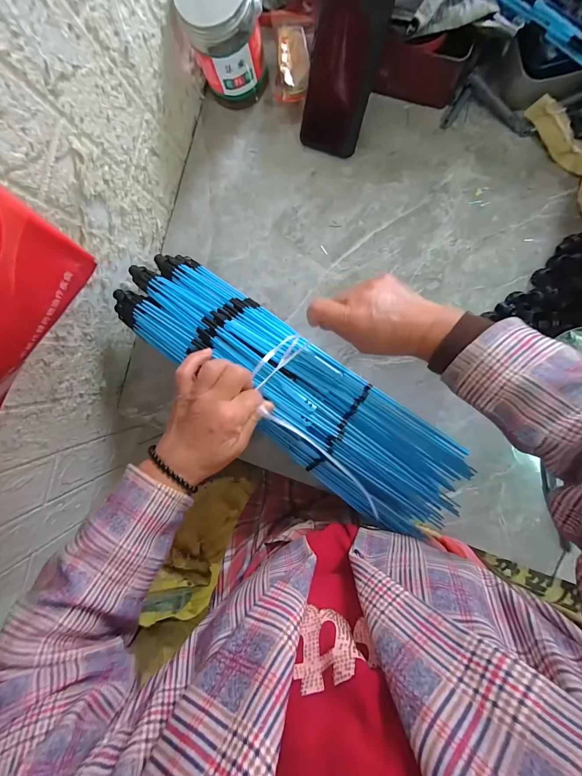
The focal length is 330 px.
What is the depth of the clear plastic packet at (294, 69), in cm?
44.9
